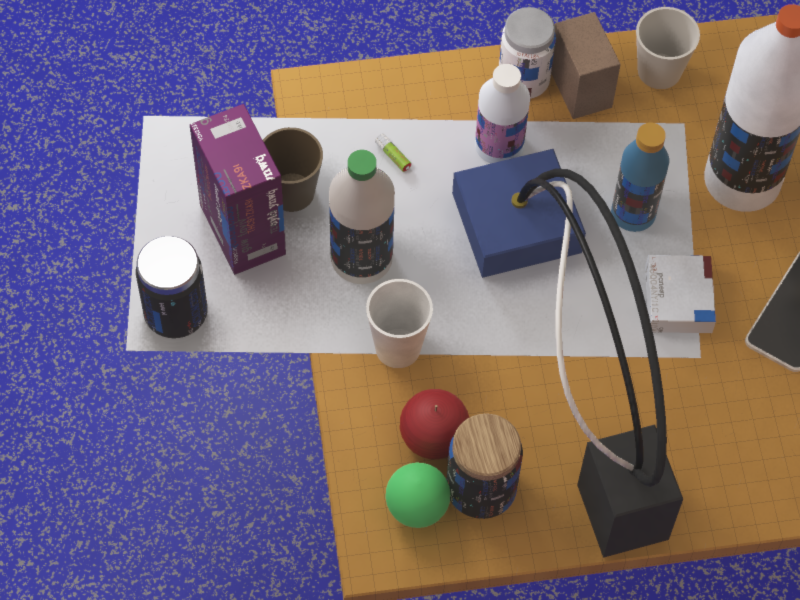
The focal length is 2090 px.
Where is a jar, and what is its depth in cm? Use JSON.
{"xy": [529, 47], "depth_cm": 232.1}
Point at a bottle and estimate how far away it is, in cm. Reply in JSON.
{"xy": [361, 220], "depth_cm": 217.3}
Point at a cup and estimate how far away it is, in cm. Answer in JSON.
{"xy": [399, 321], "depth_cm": 225.4}
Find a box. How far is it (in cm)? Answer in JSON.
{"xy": [239, 188], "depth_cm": 215.4}
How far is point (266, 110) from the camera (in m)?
3.241
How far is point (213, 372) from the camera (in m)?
3.027
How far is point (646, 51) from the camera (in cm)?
235.6
